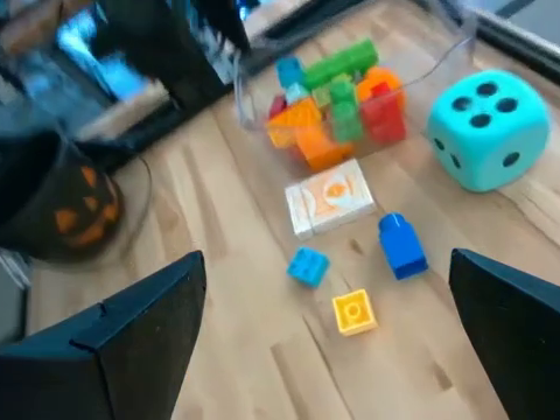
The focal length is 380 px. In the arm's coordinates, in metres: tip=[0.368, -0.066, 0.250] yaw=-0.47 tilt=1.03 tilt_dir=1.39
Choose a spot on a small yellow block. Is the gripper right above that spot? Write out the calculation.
Small yellow block: pixel (355, 315)
Spot straight below the gripper: (451, 395)
Error right in the image ≈ -0.067 m
Error up in the image ≈ 0.068 m
Image right, in the arm's axes = (cos(yaw), sin(yaw)) = (cos(-0.47), sin(-0.47)) = (0.892, -0.453)
Image up, in the arm's axes = (-sin(yaw), cos(yaw)) = (0.453, 0.892)
Move = error right * image right + error up * image up = -0.067 * (0.892, -0.453) + 0.068 * (0.453, 0.892) = (-0.029, 0.091) m
Goal = tip + move = (0.368, -0.066) + (-0.029, 0.091) = (0.339, 0.025) m
Distance to move = sqrt((-0.029)^2 + 0.091^2) = 0.096 m
Lined up (within 0.02 m)? 0.096 >= 0.02, so no
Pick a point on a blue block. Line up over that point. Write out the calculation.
Blue block: pixel (399, 240)
Spot straight below the gripper: (451, 395)
Error right in the image ≈ -0.015 m
Error up in the image ≈ 0.127 m
Image right, in the arm's axes = (cos(yaw), sin(yaw)) = (cos(-0.47), sin(-0.47)) = (0.892, -0.453)
Image up, in the arm's axes = (-sin(yaw), cos(yaw)) = (0.453, 0.892)
Move = error right * image right + error up * image up = -0.015 * (0.892, -0.453) + 0.127 * (0.453, 0.892) = (0.044, 0.120) m
Goal = tip + move = (0.368, -0.066) + (0.044, 0.120) = (0.412, 0.054) m
Distance to move = sqrt(0.044^2 + 0.120^2) = 0.128 m
Lined up to begin with (within 0.02 m)? 0.128 >= 0.02, so no
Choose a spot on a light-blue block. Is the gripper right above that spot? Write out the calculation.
Light-blue block: pixel (490, 120)
Spot straight below the gripper: (451, 395)
Error right in the image ≈ 0.085 m
Error up in the image ≈ 0.200 m
Image right, in the arm's axes = (cos(yaw), sin(yaw)) = (cos(-0.47), sin(-0.47)) = (0.892, -0.453)
Image up, in the arm's axes = (-sin(yaw), cos(yaw)) = (0.453, 0.892)
Move = error right * image right + error up * image up = 0.085 * (0.892, -0.453) + 0.200 * (0.453, 0.892) = (0.166, 0.140) m
Goal = tip + move = (0.368, -0.066) + (0.166, 0.140) = (0.534, 0.074) m
Distance to move = sqrt(0.166^2 + 0.140^2) = 0.217 m
Lined up (within 0.02 m)? 0.217 >= 0.02, so no
